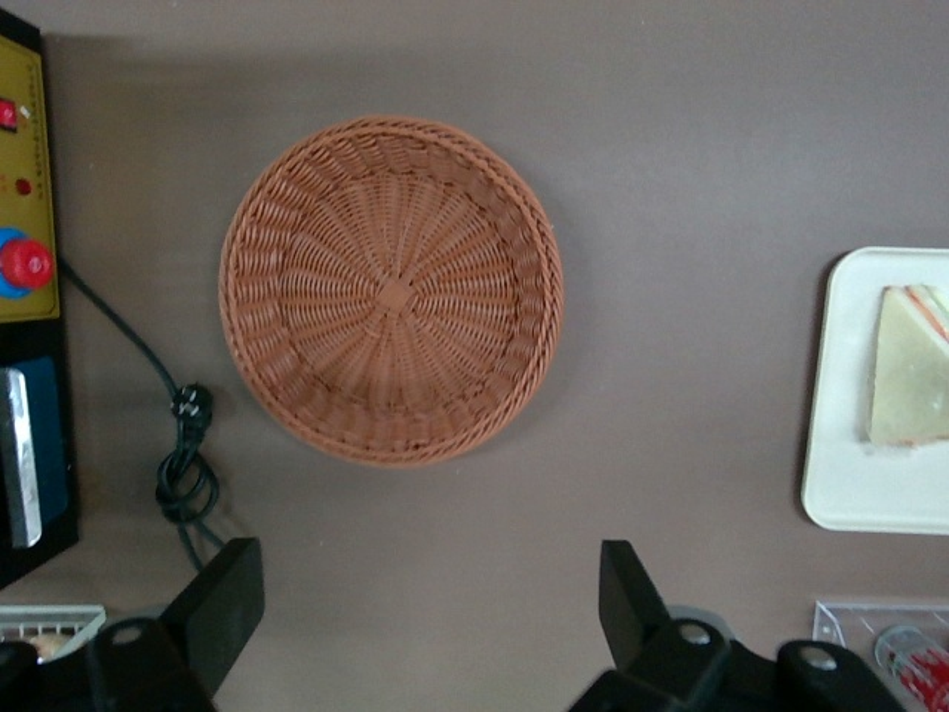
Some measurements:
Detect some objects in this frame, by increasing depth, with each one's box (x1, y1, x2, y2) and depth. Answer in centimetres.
- black yellow control box: [0, 10, 79, 587]; 50.3 cm
- round wicker basket: [219, 116, 563, 467]; 52.8 cm
- wrapped sandwich: [867, 285, 949, 446]; 53.0 cm
- white rectangular tray: [802, 248, 949, 534]; 54.3 cm
- red labeled plastic bottle: [875, 626, 949, 712]; 54.4 cm
- black power cable: [58, 258, 224, 571]; 57.2 cm
- white plastic basket: [0, 605, 107, 662]; 57.9 cm

